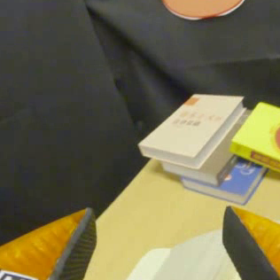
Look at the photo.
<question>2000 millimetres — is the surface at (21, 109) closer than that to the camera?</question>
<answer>yep</answer>
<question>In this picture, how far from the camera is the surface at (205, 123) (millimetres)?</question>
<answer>665 millimetres</answer>
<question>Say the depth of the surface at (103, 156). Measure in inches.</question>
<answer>41.8 inches</answer>
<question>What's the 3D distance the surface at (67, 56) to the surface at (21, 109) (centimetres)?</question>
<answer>25.8 centimetres</answer>
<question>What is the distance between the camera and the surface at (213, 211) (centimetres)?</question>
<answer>58.1 centimetres</answer>
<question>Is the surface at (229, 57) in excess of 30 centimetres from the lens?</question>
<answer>yep</answer>
